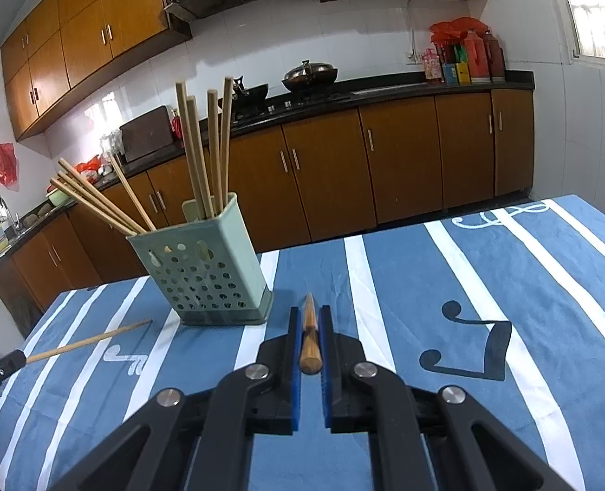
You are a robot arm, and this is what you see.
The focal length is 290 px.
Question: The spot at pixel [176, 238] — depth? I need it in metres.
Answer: 0.267m

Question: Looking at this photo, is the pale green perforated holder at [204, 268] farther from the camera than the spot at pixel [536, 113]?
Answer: no

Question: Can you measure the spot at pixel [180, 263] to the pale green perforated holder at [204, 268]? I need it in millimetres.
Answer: 28mm

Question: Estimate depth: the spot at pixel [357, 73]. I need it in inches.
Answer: 64.2in

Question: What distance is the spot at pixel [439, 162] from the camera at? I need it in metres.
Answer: 1.385m

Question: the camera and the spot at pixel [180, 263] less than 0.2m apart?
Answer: no

